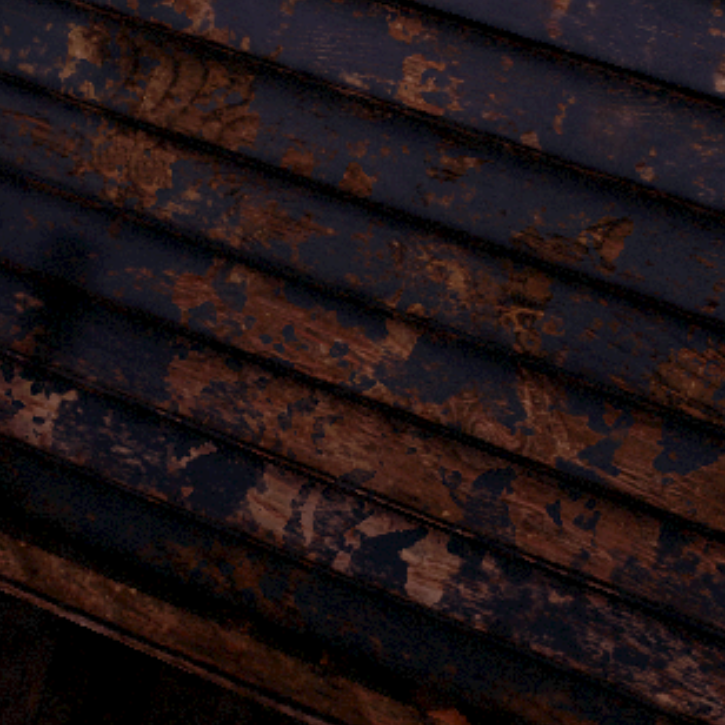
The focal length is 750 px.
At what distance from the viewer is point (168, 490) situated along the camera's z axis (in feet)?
6.05

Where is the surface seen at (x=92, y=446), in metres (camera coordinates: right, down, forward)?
(-0.67, 0.20, 1.85)

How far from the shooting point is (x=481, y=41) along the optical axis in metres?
1.58

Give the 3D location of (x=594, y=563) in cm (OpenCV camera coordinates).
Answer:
(52, 45, 175)

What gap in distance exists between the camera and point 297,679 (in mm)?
1783

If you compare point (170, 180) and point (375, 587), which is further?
point (375, 587)

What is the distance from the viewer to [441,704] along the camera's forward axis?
181 centimetres

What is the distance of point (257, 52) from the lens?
5.32 ft

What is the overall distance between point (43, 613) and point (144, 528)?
478 millimetres

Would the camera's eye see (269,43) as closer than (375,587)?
Yes

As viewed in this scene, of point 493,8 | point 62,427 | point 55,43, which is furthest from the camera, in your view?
point 62,427

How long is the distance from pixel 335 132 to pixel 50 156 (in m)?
0.68

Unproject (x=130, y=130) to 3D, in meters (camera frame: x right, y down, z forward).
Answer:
(-0.54, -0.55, 1.71)

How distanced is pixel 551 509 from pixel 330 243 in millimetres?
781

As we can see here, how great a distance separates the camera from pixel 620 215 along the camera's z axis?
1611mm

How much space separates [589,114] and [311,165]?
60cm

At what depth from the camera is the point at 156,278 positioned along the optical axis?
5.76ft

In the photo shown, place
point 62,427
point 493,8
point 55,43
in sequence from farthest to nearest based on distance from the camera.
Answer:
point 62,427
point 55,43
point 493,8

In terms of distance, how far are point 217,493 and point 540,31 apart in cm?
127

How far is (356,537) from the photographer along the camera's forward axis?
5.95ft

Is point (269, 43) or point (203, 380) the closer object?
point (269, 43)

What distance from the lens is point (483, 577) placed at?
1795 mm

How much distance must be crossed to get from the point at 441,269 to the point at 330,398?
395mm
